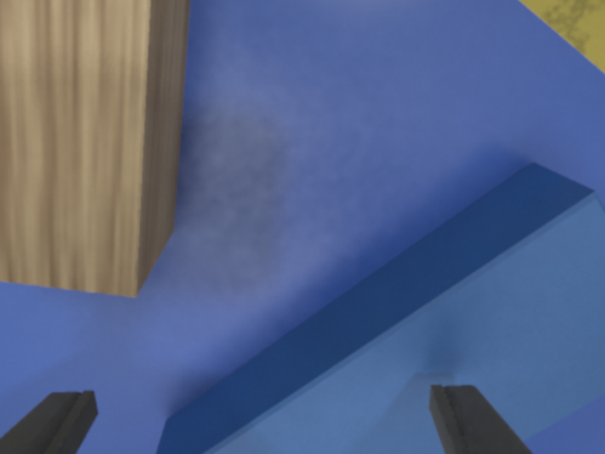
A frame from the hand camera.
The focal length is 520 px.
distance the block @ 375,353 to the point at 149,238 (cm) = 5.5
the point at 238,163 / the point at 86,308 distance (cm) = 5.9
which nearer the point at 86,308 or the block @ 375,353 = block @ 375,353
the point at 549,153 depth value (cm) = 13.3
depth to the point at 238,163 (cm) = 13.1
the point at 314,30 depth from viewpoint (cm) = 12.1
